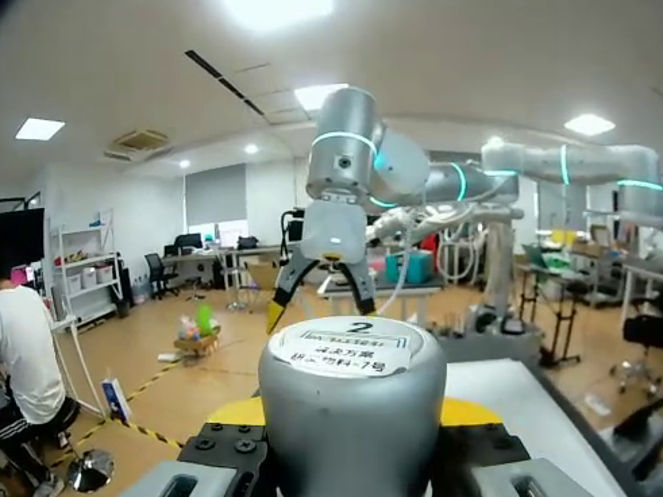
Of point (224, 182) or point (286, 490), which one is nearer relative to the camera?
point (286, 490)

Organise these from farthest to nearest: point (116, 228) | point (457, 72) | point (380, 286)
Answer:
point (116, 228), point (457, 72), point (380, 286)

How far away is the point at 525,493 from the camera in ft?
0.115

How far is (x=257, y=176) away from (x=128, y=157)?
2.522 metres

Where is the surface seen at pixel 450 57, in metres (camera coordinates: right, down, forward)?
(1.022, -1.804, 2.041)

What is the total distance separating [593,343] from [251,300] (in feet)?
14.971

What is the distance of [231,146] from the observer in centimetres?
435.2

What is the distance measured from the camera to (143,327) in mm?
3138

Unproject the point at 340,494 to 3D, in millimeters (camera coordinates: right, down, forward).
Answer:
(1, 64, 55)

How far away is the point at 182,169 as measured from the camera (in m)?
4.980

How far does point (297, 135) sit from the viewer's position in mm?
4232

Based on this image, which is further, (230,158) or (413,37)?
(230,158)

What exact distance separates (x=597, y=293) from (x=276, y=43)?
4803mm

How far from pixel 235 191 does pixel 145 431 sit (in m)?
4.720

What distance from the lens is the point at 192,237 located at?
5272 millimetres

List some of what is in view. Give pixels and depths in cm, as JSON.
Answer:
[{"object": "probe", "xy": [349, 442], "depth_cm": 5.5}]

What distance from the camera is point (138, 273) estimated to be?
4399 millimetres

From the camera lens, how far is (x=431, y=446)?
0.062 meters
